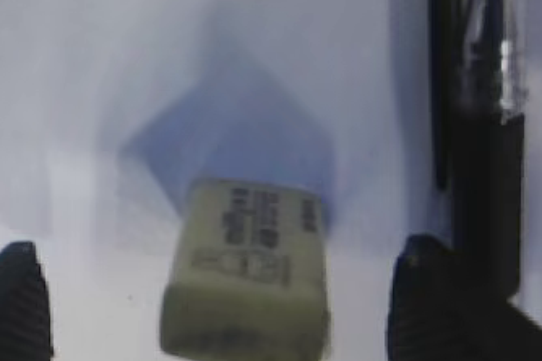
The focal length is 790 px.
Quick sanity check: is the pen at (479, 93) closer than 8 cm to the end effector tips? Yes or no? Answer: yes
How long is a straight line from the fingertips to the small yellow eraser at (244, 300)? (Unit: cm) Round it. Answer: 2 cm
